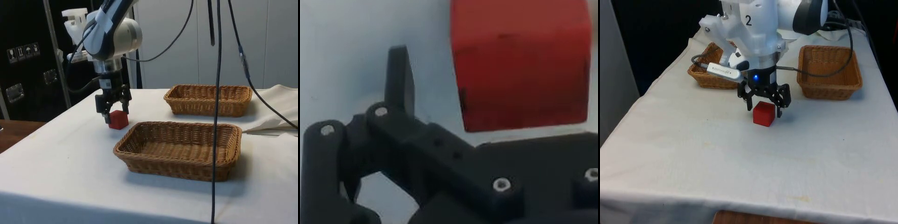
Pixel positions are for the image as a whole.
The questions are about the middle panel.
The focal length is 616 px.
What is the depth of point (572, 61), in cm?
20.9
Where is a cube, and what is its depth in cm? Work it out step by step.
Position in the image: (521, 53)
Edges: (452, 48), (591, 36)
Span in pixels = √((591 − 452)² + (48 − 36)²) = 140 px
Actual span ≈ 4.6 cm
Distance from the camera = focal length × actual span / span in pixels = 616 × 4.6 / 140 = 20.2 cm
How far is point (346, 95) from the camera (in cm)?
30.0
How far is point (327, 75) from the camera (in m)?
0.292
